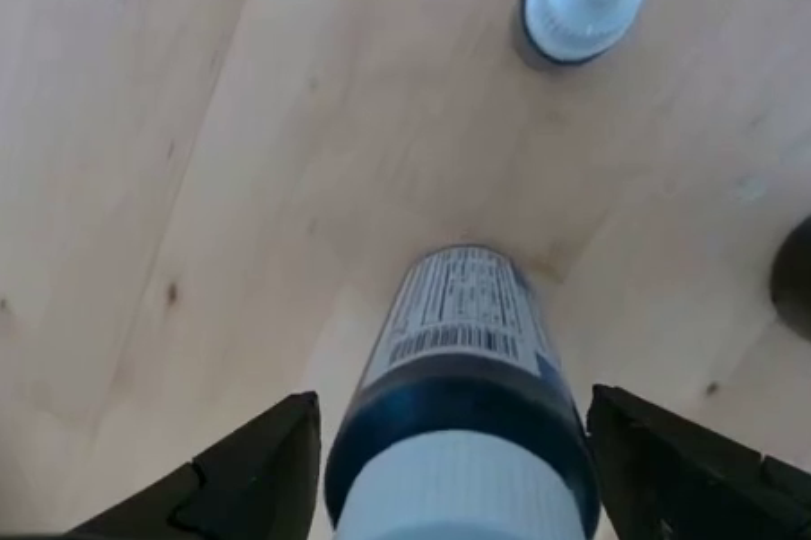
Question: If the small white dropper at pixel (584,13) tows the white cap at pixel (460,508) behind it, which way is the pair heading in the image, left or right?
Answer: Right

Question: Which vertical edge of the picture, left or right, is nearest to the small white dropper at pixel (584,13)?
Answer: Right

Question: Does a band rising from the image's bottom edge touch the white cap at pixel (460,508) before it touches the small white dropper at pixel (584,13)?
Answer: Yes

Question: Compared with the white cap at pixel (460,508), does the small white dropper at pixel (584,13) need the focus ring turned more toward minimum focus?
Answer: No

